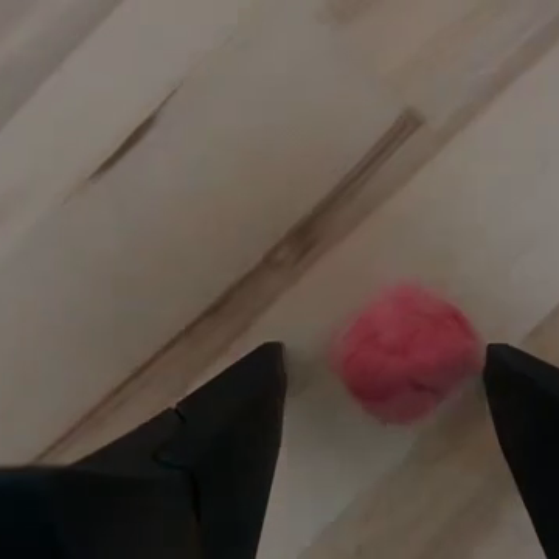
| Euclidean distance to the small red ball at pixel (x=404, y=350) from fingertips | 0.007 meters. |
